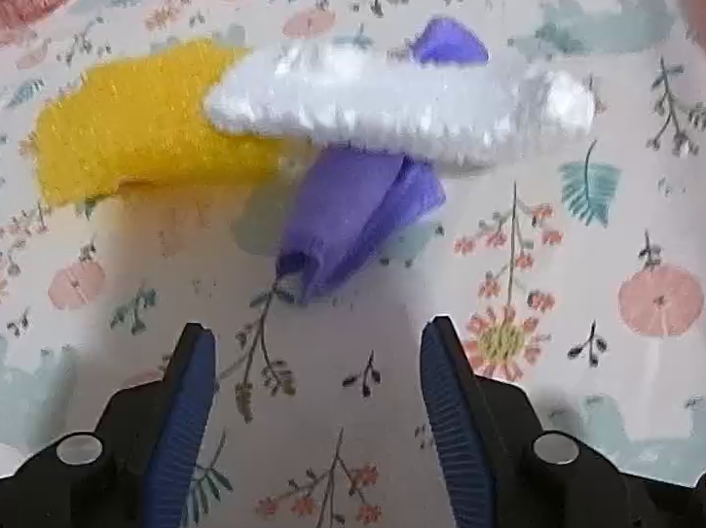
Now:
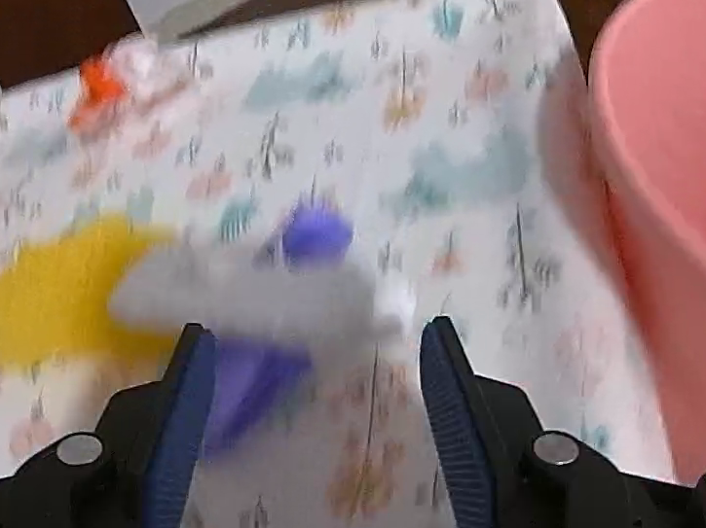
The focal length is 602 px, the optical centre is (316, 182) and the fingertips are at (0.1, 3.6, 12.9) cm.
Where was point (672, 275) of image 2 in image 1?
out of view
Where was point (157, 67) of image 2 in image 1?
out of view
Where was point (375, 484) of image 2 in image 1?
[518, 337]
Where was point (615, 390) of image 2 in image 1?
out of view
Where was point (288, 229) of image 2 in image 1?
[420, 43]
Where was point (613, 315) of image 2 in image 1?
out of view
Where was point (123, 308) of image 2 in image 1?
[222, 111]
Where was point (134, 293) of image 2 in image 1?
[240, 87]
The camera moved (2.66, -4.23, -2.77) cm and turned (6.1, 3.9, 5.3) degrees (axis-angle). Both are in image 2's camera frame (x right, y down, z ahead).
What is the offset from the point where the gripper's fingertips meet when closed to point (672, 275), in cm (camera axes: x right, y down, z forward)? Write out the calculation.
Same point in image 1: out of view, so can't triangulate
Depth ~ 15.2 cm
Right of the camera ~ 10.4 cm
Down from the camera ~ 2.7 cm
From the fingertips = (right, down, depth) - fingertips = (10.4, 2.7, 15.2) - (0.1, 3.6, 12.9) = (10.3, -0.9, 2.3) cm
Would closing now pinch that exact spot? no
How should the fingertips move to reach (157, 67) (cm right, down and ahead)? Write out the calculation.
Same point in image 1: out of view, so can't triangulate
Depth ~ 31.8 cm
Right of the camera ~ -8.7 cm
Down from the camera ~ -6.3 cm
From the fingertips = (right, down, depth) - fingertips = (-8.7, -6.3, 31.8) - (0.1, 3.6, 12.9) = (-8.8, -9.9, 18.9) cm
Would closing now pinch that exact spot? no
